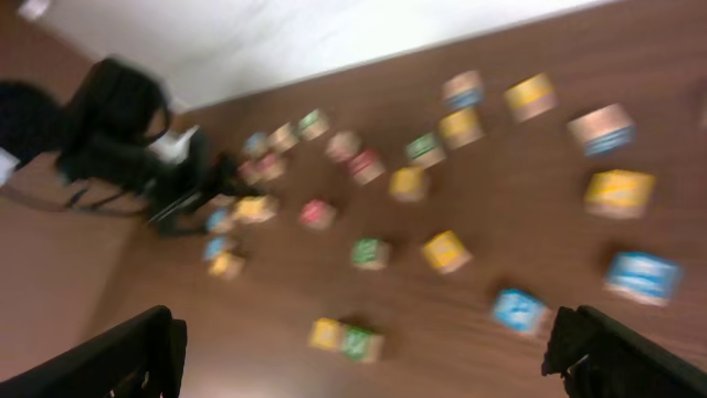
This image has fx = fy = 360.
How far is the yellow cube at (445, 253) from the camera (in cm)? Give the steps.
Physical size: about 4.3 cm
Edge pixels: (433, 237), (457, 268)
Size in pixels = sqrt((457 - 433)^2 + (268 - 237)^2) = 39 px
Distance from the camera = focal length * physical size / size in pixels = 360 * 4.3 / 39 = 39.7 cm
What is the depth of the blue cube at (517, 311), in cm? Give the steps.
Physical size: about 3.4 cm
Edge pixels: (510, 327), (527, 294)
Size in pixels = sqrt((527 - 510)^2 + (327 - 294)^2) = 37 px
Distance from the camera = focal length * physical size / size in pixels = 360 * 3.4 / 37 = 33.1 cm
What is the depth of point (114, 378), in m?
0.064
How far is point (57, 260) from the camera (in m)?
0.830
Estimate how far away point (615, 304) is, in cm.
31.5
